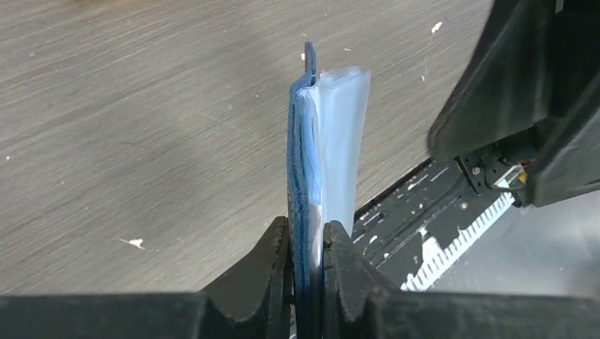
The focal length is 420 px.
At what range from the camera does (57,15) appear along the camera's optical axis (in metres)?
0.389

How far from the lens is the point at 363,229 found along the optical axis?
49.7 centimetres

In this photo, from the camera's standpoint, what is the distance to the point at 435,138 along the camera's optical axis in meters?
0.172

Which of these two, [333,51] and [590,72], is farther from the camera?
[333,51]

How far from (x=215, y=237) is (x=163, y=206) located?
59 millimetres

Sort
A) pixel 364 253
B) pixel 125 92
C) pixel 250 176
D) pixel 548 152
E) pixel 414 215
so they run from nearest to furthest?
pixel 548 152
pixel 125 92
pixel 250 176
pixel 364 253
pixel 414 215

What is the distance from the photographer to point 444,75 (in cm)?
59.8

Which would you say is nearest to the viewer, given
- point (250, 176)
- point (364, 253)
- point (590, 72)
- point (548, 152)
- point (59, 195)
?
point (548, 152)

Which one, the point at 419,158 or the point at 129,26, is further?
the point at 419,158

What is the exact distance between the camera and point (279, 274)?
98 millimetres

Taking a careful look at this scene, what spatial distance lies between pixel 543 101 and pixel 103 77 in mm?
367

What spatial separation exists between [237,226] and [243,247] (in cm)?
2.3

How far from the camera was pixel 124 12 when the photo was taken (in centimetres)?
41.5

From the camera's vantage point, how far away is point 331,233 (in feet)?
0.407

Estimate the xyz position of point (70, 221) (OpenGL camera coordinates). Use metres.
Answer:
(-0.201, -0.046, -0.367)

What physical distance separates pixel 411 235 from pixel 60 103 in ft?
1.346

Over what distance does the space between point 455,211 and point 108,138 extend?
0.434 meters

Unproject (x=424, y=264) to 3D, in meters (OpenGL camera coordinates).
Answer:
(0.160, -0.121, -0.527)

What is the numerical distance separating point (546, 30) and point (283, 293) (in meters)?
0.162

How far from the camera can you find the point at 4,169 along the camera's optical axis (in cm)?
35.3

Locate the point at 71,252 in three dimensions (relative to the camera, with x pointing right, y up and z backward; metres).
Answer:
(-0.198, -0.072, -0.365)

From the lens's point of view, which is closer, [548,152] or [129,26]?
[548,152]

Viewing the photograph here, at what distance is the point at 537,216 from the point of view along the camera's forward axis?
2.101 feet
